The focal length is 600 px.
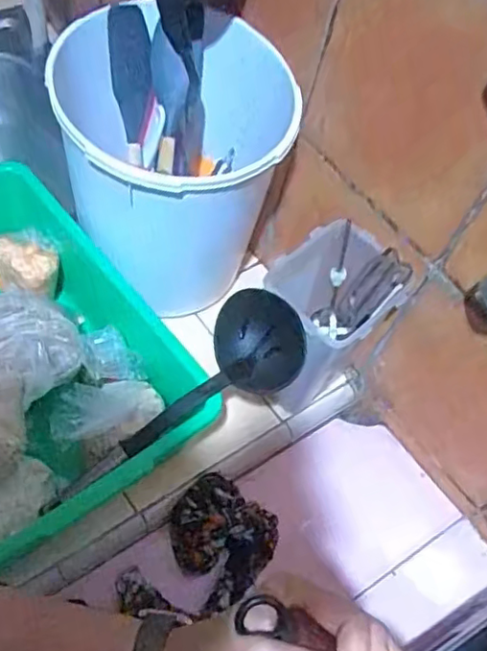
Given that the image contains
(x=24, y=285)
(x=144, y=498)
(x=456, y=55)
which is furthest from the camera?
(x=24, y=285)

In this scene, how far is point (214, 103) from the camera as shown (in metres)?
0.779

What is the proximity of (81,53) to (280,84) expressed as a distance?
23.9cm

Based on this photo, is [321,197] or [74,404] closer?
[74,404]

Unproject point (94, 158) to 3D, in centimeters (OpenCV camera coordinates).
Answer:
(-13.5, -14.4, 55.5)

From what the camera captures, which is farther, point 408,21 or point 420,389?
point 420,389

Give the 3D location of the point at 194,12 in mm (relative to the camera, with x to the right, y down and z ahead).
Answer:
(-56, -319, 690)

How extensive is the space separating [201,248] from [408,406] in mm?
303

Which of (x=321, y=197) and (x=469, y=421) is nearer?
(x=469, y=421)

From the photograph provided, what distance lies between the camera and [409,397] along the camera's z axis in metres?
0.708

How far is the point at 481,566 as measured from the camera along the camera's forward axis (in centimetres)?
67.6

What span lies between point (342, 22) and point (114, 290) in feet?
1.033

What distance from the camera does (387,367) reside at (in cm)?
71.9

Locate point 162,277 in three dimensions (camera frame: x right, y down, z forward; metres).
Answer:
(-0.102, -0.054, 0.752)

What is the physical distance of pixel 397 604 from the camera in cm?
63.5

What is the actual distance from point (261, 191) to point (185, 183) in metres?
0.160

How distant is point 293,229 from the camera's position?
77.3 centimetres

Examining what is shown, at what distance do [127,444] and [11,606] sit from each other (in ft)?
0.738

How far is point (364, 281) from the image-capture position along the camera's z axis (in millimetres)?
653

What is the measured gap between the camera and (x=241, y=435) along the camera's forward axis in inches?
27.13

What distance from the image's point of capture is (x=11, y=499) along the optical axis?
0.530 m

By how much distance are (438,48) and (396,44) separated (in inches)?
1.93

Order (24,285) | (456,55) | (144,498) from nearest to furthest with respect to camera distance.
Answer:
1. (456,55)
2. (144,498)
3. (24,285)
